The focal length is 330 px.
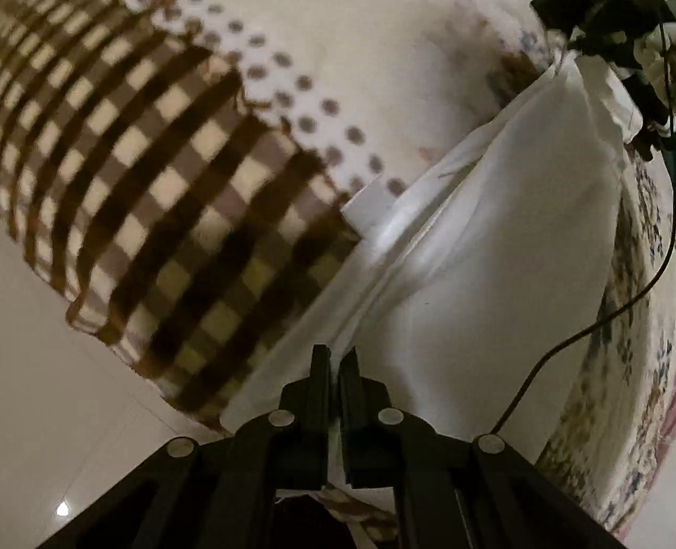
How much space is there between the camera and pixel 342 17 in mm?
149

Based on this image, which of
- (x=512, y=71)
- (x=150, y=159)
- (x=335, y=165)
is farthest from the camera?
(x=512, y=71)

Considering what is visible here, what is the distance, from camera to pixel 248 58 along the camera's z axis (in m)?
0.13

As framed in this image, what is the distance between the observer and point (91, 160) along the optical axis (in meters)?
0.11

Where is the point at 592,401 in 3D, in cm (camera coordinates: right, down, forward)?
(23.4, 11.9, 20.9)

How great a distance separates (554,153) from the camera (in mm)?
180

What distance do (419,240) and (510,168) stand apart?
0.08 meters

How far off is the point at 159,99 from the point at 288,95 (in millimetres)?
62

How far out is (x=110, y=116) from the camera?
0.11 metres

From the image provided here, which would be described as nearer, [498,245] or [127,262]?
[127,262]

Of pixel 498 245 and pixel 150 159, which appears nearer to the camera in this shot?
pixel 150 159

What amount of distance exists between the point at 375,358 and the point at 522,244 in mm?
113

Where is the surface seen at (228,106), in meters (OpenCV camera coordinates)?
(-0.050, -0.076, 0.126)

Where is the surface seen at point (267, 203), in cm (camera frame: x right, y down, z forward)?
(-3.1, -3.1, 13.5)

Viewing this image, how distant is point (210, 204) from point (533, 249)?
0.597 feet

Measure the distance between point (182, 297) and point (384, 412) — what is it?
3.71 inches

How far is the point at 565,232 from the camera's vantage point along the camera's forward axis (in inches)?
7.20

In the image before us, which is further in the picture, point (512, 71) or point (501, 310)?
point (512, 71)

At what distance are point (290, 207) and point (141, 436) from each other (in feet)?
2.36

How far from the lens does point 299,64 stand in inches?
5.44

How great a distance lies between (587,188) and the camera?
19.2 cm

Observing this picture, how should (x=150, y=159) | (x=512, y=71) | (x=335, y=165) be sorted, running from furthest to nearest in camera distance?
(x=512, y=71)
(x=335, y=165)
(x=150, y=159)

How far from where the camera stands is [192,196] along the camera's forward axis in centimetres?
12.3
